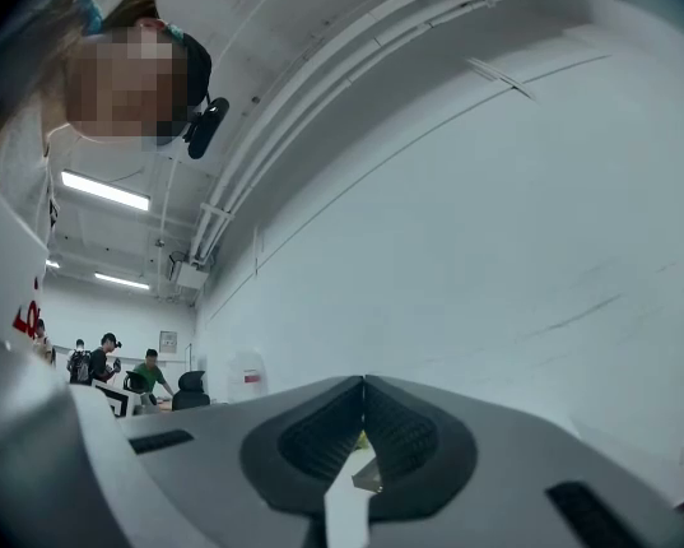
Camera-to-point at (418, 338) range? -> 682 millimeters
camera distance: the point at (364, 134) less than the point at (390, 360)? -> No
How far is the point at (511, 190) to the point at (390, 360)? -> 838 millimeters
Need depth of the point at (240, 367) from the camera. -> 1330 millimeters
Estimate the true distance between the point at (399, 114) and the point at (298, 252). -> 1236 millimeters
